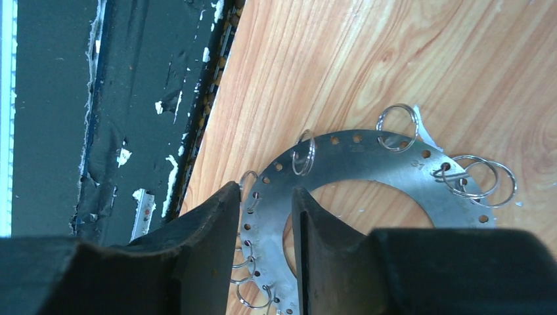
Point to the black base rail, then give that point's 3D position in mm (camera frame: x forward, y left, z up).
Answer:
(59, 118), at (178, 138, 24)

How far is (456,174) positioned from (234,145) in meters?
0.118

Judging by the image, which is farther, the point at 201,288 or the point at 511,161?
the point at 511,161

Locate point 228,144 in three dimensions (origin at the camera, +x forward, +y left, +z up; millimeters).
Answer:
(163, 27, 7)

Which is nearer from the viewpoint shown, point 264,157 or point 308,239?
point 308,239

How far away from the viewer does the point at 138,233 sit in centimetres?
19.7

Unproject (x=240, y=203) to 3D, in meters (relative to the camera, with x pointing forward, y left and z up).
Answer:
(0.164, 0.021, -0.028)

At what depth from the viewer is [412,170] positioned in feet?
0.471

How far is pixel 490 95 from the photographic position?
0.129 metres

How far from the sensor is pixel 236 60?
148mm

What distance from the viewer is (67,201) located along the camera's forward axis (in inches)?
7.74

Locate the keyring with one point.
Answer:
[397,149]

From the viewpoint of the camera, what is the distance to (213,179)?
17.2cm

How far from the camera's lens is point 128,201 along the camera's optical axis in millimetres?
190

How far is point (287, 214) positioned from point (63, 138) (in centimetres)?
15.3

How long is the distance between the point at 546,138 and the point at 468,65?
0.050 meters

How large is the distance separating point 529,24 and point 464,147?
0.188ft

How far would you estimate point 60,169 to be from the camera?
19.0 centimetres

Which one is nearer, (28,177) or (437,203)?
(437,203)
